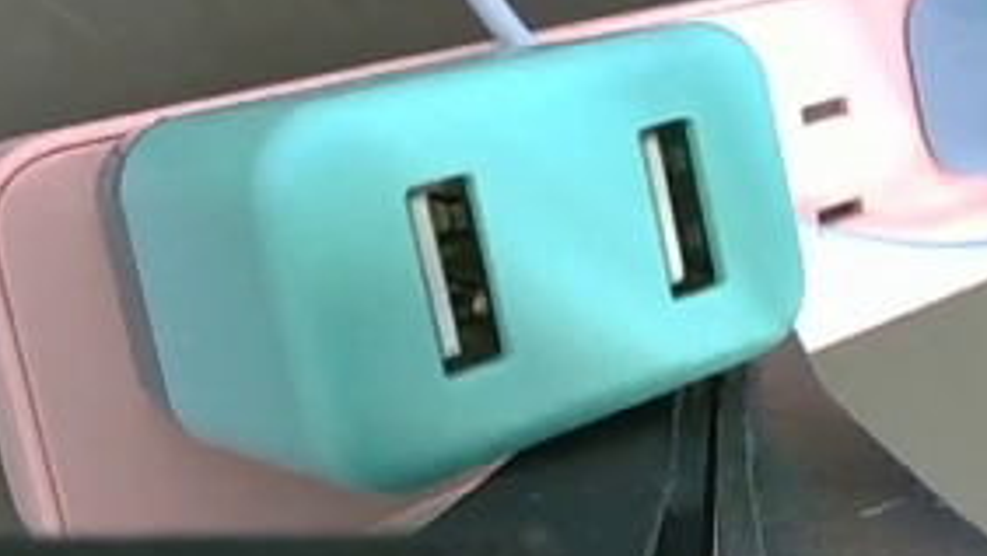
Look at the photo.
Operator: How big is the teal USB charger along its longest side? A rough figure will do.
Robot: About 5 centimetres
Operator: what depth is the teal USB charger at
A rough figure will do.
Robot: About 9 centimetres
